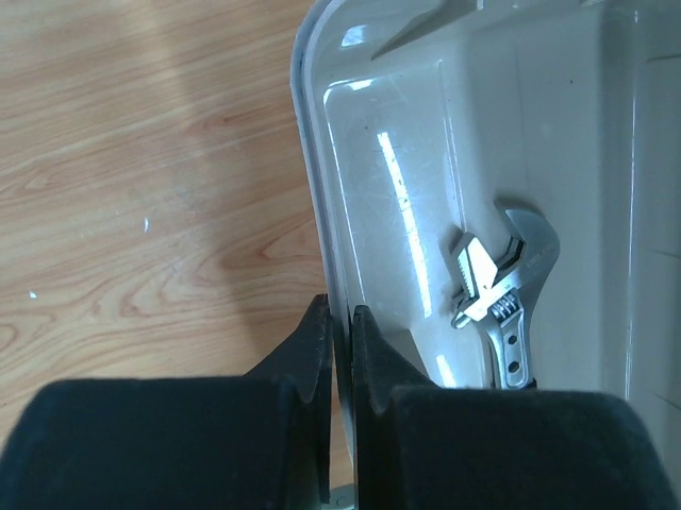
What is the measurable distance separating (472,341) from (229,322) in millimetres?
141

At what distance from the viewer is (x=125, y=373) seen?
22.3 cm

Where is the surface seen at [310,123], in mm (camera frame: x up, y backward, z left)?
(35, -106, 9)

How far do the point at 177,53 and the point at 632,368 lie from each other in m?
0.304

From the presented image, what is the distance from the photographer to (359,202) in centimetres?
20.7

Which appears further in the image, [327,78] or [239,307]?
[239,307]

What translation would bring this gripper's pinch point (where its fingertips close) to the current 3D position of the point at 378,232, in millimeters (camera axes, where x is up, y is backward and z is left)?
(32, -64, -17)

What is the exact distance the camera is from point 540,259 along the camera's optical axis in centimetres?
23.2

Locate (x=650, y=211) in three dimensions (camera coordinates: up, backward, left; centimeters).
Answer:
(2.6, -22.7, -16.8)

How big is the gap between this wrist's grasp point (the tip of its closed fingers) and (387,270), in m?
0.077

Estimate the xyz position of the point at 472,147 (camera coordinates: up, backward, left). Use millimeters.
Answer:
(58, -214, -65)

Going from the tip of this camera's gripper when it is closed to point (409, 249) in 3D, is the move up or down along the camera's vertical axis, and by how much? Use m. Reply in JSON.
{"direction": "up", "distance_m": 0.024}

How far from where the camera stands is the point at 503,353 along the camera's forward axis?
240 millimetres

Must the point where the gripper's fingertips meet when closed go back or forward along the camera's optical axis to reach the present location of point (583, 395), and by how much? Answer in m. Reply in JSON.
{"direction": "back", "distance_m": 0.116}

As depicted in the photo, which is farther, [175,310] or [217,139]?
[175,310]

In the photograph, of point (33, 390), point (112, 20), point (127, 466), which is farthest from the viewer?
point (33, 390)

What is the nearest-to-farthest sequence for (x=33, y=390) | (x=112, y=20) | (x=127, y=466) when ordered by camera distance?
(x=127, y=466) → (x=112, y=20) → (x=33, y=390)

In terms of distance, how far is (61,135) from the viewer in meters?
0.180

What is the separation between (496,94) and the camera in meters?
0.208

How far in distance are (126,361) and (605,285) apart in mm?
277

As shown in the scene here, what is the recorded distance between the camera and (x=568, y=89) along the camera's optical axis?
0.708 feet

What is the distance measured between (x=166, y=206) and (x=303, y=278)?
78 mm

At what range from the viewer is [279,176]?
20.7 cm

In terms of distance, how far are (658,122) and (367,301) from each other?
180 mm

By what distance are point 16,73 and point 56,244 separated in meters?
0.074

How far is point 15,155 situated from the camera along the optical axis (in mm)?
179
